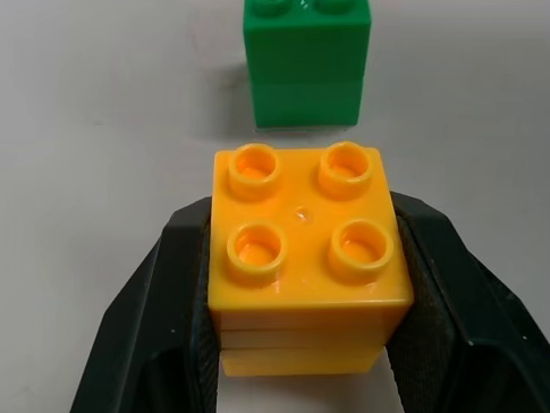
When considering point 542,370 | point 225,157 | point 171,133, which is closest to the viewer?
point 542,370

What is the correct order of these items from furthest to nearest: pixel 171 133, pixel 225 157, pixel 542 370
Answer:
pixel 171 133
pixel 225 157
pixel 542 370

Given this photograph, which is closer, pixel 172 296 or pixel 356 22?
pixel 172 296

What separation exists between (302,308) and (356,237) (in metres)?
0.015

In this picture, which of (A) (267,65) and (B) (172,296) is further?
(A) (267,65)

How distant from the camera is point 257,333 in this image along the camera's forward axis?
0.075 metres

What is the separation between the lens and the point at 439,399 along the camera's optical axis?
2.58 inches

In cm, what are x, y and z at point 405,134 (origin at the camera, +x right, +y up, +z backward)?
(3.7, 2.0, -12.7)

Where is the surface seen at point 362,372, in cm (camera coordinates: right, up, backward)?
(1.6, -3.1, -8.7)

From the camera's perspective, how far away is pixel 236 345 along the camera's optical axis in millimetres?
80

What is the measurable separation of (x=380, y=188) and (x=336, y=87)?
1.65 inches

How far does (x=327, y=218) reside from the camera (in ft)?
0.253

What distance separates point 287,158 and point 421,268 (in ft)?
0.104

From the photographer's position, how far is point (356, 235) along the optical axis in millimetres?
73

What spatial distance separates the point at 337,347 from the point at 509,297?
1.20 inches

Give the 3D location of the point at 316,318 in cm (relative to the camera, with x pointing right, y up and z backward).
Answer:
(0.6, -1.7, -7.1)

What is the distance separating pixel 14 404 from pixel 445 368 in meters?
0.084

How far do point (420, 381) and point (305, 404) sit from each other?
0.023 meters

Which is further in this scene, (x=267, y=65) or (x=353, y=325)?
(x=267, y=65)

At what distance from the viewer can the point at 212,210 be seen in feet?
0.256

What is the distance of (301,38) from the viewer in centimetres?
10.0

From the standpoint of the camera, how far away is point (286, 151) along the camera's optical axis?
0.284ft

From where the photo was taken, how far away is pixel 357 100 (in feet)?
0.390
